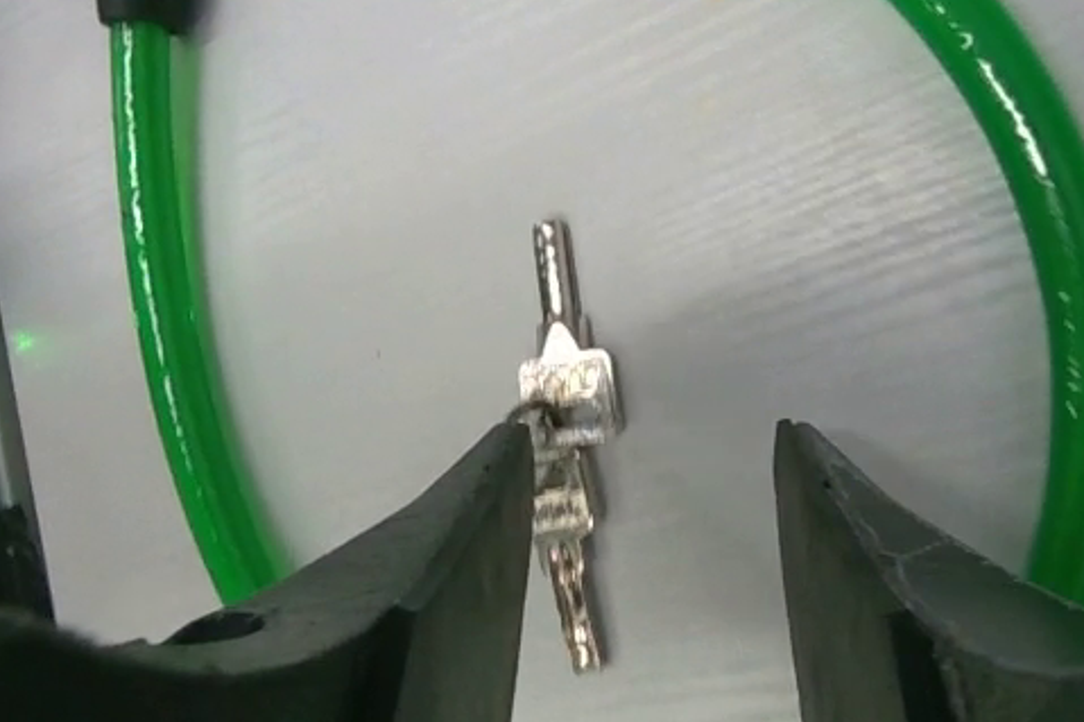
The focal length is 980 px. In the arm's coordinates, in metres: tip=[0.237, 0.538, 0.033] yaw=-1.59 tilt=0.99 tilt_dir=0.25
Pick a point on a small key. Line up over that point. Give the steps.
Small key: pixel (566, 379)
Where the gripper would land: (700, 434)
Gap right in the image ≈ -0.024 m
Gap up in the image ≈ 0.010 m
Image right, in the arm's axes = (cos(yaw), sin(yaw)) = (cos(-1.59), sin(-1.59)) = (-0.019, -1.000)
Image up, in the arm's axes = (-sin(yaw), cos(yaw)) = (1.000, -0.019)
Move = gap right × image right + gap up × image up = -0.024 × (-0.019, -1.000) + 0.010 × (1.000, -0.019) = (0.010, 0.024) m
Goal = tip + move = (0.237, 0.538) + (0.010, 0.024) = (0.247, 0.562) m
Length of the move = √(0.010² + 0.024²) = 0.026 m
Already lined up (within 0.02 m)? 0.026 ≥ 0.02, so no
